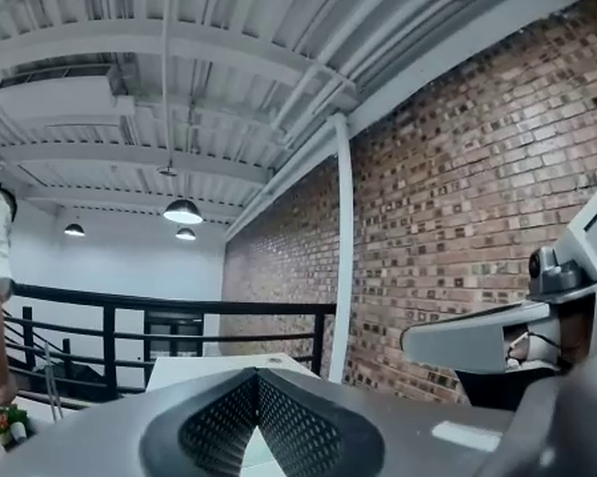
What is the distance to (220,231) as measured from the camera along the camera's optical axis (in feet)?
19.354

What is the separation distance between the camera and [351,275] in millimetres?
1374

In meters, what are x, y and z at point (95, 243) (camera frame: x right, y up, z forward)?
(-5.469, 0.096, 3.834)

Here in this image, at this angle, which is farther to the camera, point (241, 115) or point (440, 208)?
point (241, 115)

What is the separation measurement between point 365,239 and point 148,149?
10.255 feet

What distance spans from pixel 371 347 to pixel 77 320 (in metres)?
6.574

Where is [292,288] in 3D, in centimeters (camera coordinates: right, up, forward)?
(-6.0, -57.5, 228.9)

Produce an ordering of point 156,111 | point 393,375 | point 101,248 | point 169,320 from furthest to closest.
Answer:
point 169,320
point 101,248
point 156,111
point 393,375

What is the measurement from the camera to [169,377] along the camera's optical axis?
0.478 metres

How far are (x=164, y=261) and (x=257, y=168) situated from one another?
12.683ft

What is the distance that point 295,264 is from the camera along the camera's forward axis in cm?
233.6

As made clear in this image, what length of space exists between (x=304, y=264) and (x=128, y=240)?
5221mm

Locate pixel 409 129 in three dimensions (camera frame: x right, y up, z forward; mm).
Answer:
(755, 733, 1263)

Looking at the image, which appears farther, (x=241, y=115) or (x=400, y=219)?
(x=241, y=115)

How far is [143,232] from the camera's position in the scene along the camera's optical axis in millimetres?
4656

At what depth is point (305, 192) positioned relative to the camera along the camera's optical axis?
7.827 feet

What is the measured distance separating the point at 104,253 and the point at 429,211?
6621mm

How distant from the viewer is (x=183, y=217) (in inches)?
95.90

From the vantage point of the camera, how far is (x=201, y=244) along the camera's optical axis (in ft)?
18.058

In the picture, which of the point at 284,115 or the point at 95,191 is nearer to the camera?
the point at 284,115

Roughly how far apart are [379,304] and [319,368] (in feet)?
2.206

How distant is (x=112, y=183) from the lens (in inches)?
127.33

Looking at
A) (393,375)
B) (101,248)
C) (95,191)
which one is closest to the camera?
(393,375)
